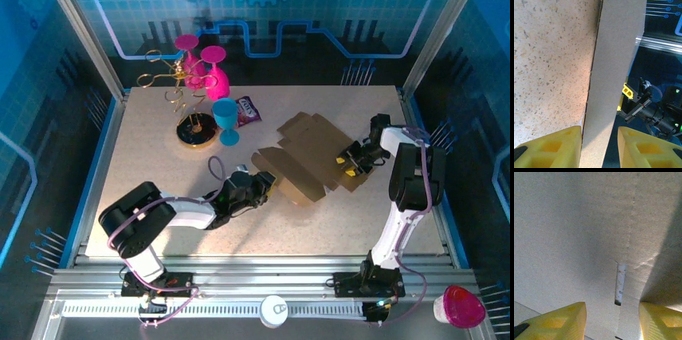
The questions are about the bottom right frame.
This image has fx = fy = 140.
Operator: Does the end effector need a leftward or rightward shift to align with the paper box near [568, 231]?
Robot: The paper box near [568, 231]? left.
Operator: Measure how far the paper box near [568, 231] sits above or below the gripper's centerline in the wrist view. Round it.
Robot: Looks like 5 centimetres up.
